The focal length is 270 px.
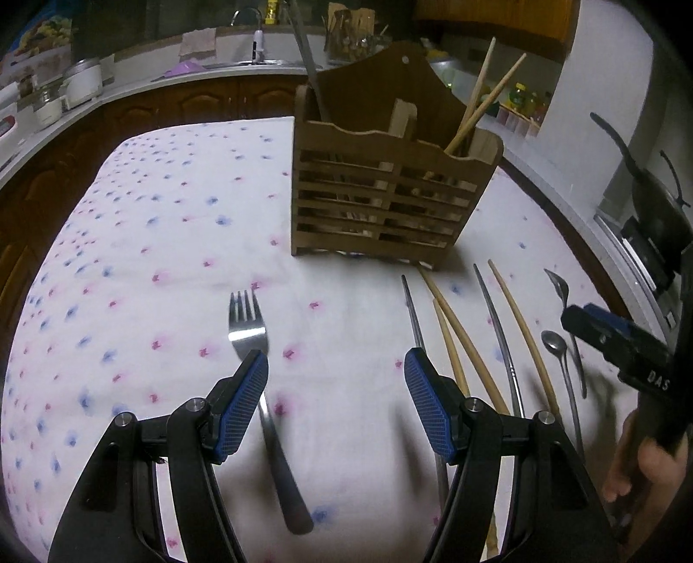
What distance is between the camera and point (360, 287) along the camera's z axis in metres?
0.217

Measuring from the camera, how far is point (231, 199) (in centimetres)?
26.6

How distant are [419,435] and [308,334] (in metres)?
0.103

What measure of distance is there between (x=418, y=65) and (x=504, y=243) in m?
0.247

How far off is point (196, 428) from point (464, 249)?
0.967 feet

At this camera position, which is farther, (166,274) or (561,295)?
(561,295)

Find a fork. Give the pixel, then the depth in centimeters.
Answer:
(248, 336), 17.1 centimeters

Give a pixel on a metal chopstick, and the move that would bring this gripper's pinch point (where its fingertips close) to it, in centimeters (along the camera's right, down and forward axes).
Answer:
[309, 61], offset (-1.8, -20.2, 1.8)

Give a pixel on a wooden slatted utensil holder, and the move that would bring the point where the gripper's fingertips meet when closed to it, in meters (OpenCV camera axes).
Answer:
[390,191], offset (0.041, -0.102, 0.051)

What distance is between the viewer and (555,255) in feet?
1.023

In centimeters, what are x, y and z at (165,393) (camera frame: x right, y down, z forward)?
(-10.8, 7.0, 13.7)

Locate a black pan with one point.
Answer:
(650, 208)

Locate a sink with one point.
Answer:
[243,63]

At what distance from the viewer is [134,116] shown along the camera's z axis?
2.597 feet

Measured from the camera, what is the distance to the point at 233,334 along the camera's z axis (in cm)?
16.9

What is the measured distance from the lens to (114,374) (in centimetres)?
13.4

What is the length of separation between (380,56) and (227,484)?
1.017 ft

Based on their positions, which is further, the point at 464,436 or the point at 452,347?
the point at 452,347

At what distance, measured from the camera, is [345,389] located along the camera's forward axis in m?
0.162

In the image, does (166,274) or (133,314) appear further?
(166,274)

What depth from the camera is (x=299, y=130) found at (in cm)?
14.6

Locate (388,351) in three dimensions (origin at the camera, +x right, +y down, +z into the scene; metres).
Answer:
(0.039, 0.048, 0.184)
